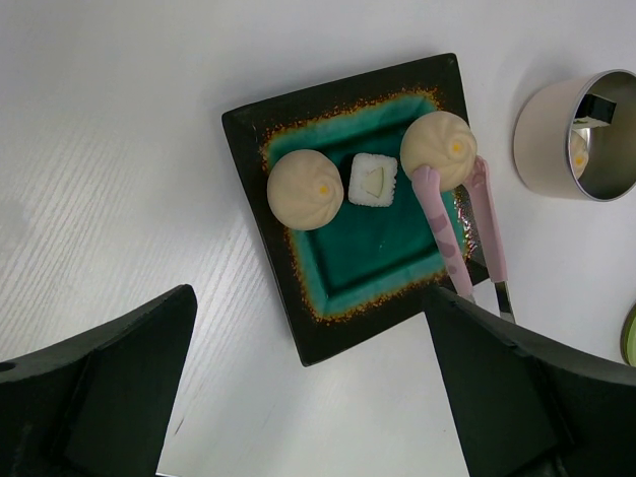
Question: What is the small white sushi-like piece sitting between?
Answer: It sits between the two round, pale buns.

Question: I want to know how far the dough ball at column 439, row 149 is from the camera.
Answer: Depth: 29.0cm.

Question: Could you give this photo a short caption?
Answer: Tongs gripping a bun on a plate

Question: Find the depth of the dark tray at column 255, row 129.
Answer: The camera is 28.0cm from the dark tray at column 255, row 129.

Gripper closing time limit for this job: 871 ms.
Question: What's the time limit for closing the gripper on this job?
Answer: The gripper closing time limit is 871 ms.

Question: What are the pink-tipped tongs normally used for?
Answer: Picking up and serving food

